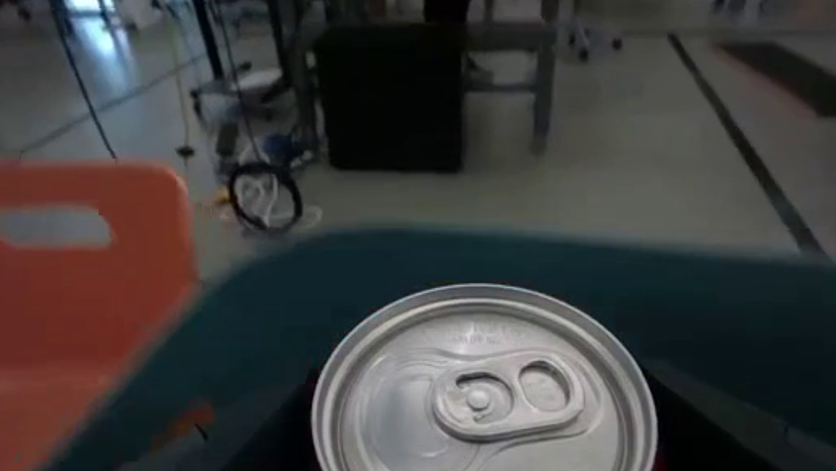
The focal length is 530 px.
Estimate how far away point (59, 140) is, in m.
2.599
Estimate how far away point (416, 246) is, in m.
0.165
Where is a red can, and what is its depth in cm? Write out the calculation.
Location: (485, 418)
Opposite edges: (312, 431), (655, 431)
Apparent span = 655 - 312 = 343 px
True span ≈ 5.2 cm
Depth = focal length · true span / apparent span = 530 · 5.2 / 343 = 8.0 cm
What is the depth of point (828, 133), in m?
2.437
